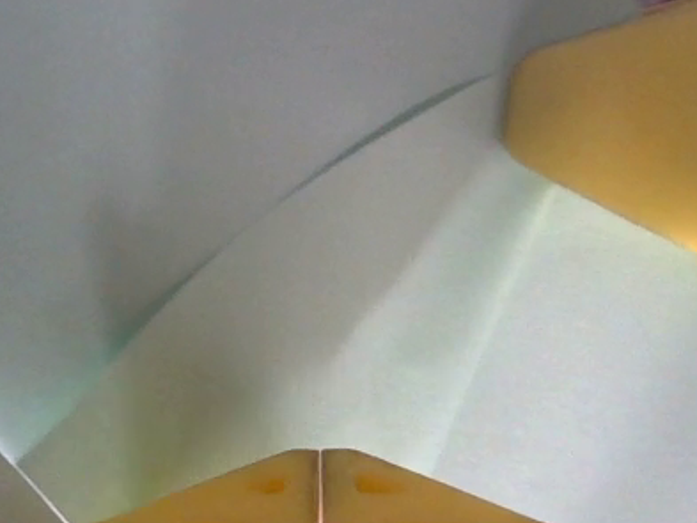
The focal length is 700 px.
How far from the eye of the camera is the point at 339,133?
0.304ft

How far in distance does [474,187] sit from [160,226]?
0.054 metres

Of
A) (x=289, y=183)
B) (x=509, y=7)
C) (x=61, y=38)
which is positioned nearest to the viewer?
(x=61, y=38)

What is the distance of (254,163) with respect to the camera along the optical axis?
0.278ft

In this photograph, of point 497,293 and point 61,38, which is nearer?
point 61,38

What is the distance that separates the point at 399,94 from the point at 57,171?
0.161 ft

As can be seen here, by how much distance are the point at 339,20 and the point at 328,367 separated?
4.8 cm

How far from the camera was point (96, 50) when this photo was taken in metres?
0.068

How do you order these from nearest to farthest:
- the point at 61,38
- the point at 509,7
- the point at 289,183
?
the point at 61,38 < the point at 289,183 < the point at 509,7

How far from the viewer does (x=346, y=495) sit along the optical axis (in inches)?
3.05

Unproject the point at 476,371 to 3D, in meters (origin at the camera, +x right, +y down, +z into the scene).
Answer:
(0.021, 0.018, 0.119)

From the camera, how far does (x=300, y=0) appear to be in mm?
83

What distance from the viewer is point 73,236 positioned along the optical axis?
72mm

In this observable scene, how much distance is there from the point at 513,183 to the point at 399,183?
0.94 inches

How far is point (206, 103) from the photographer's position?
0.078 metres

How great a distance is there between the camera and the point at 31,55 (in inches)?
2.52

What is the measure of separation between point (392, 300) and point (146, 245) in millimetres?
42

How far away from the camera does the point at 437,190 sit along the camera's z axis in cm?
10.8

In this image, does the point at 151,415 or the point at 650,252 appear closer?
the point at 151,415

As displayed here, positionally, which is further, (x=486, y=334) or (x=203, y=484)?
(x=486, y=334)

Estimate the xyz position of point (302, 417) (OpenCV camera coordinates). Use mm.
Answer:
(-7, 22, 100)

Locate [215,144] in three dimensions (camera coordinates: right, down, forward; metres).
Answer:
(-0.016, -0.014, 0.080)

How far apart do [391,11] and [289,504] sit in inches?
2.50
